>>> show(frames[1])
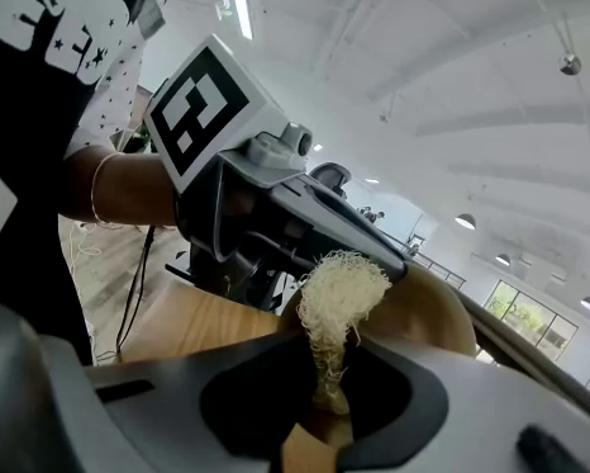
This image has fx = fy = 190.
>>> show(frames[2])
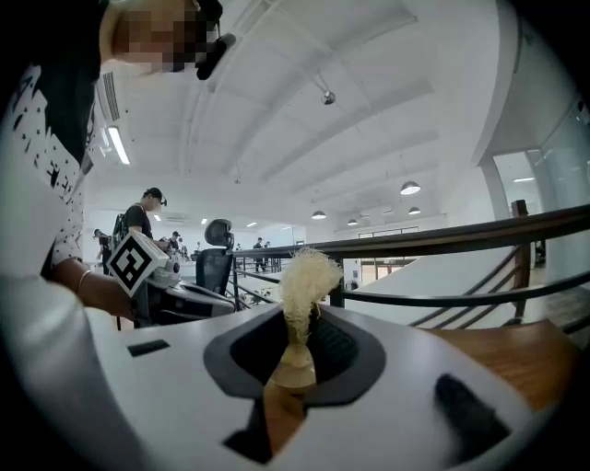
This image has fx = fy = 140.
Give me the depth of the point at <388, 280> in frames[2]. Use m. Around 1.70 metres.
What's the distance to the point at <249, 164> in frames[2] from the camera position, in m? Around 4.09 metres.
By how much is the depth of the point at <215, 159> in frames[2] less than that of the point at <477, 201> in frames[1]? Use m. 0.69 metres.
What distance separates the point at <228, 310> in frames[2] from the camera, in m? Around 0.18 metres.
